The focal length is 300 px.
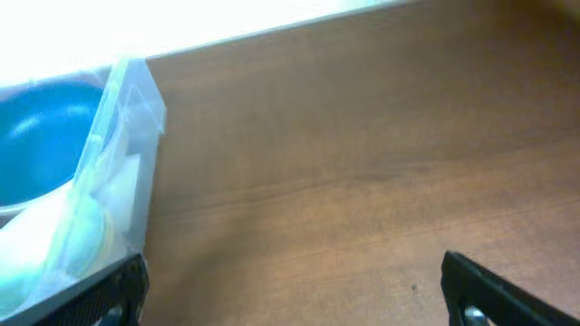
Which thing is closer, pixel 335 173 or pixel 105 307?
pixel 105 307

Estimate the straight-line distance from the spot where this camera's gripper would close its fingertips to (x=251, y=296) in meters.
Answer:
0.217

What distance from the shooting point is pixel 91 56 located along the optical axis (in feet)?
1.952

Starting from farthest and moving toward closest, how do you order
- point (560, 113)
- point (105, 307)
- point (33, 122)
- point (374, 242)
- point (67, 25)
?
point (67, 25) → point (33, 122) → point (560, 113) → point (374, 242) → point (105, 307)

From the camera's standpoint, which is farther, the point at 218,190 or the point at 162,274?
the point at 218,190

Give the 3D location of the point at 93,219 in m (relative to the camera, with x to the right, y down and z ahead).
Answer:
(-0.169, 0.050, 0.255)

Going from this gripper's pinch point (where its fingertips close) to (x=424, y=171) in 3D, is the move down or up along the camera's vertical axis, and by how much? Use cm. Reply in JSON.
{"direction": "up", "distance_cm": 2.3}

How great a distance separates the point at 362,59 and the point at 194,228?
0.381m

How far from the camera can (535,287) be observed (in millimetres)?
259

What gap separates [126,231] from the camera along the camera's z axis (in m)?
0.328

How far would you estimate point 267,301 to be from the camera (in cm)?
28.2

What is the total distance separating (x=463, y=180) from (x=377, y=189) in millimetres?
98

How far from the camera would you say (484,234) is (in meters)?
0.293

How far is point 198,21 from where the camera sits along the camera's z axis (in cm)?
58.0

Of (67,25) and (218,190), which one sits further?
(67,25)

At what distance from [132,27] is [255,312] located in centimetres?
56.7

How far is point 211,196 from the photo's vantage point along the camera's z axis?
0.366 m

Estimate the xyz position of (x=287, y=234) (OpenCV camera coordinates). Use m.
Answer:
(0.000, 0.080, 0.321)

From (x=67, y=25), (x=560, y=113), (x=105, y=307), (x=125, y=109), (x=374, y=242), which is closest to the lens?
(x=105, y=307)

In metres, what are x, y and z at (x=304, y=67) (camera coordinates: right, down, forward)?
(0.029, -0.164, 0.509)

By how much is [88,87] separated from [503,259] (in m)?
0.550

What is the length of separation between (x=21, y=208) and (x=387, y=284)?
0.383 m

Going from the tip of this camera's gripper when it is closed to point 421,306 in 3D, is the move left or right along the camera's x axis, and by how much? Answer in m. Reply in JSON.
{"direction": "right", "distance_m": 0.121}

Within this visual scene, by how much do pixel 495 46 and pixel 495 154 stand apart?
0.238m

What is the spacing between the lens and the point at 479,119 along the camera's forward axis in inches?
15.23

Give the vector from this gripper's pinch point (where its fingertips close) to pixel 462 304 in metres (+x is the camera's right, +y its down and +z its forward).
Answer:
(0.048, 0.004, -0.015)

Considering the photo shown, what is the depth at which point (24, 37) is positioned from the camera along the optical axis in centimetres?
54.7
